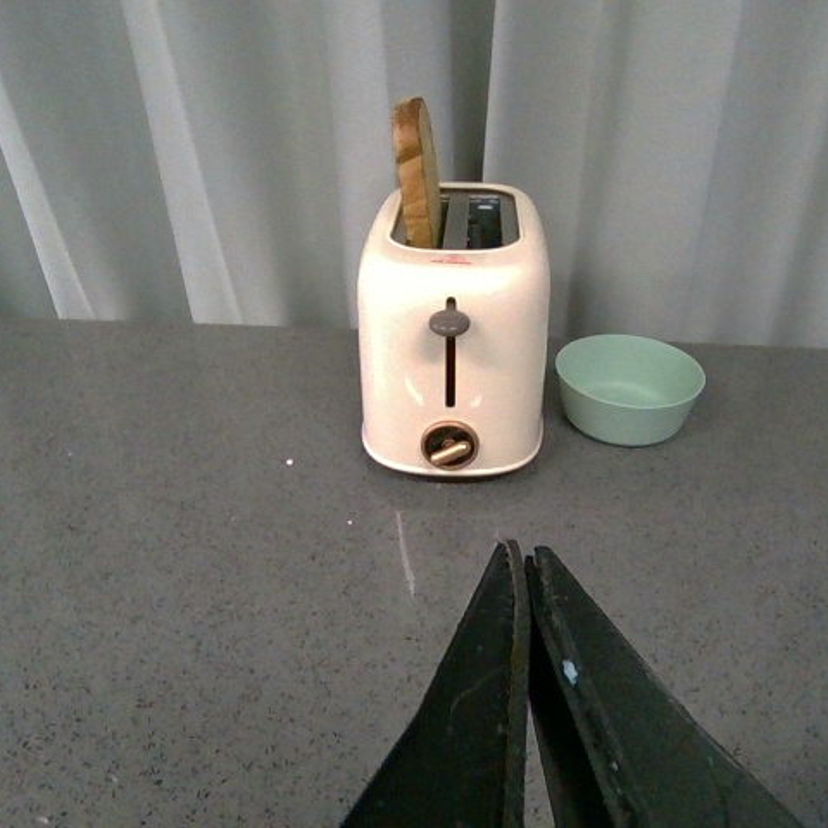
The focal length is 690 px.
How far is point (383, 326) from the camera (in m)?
0.434
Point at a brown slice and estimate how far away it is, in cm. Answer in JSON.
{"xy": [413, 137], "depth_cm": 44.7}
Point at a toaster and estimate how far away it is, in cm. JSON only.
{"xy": [454, 314], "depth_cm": 40.7}
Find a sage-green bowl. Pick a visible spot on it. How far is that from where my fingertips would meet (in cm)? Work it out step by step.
Where the fingertips would meet: pixel (516, 568), depth ~ 10.2 cm
Sage-green bowl: pixel (632, 388), depth ~ 61.4 cm
Forward = object depth - fingertip depth = 61.4 - 10.2 = 51.2 cm
Right of the fingertips ~ 14.8 cm
Down from the fingertips ~ -5.2 cm
Total distance = sqrt(forward**2 + right**2 + down**2) = sqrt(51.2**2 + 14.8**2 + (-5.2)**2) = 53.5 cm
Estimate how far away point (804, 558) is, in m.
0.444
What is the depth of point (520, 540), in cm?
45.4
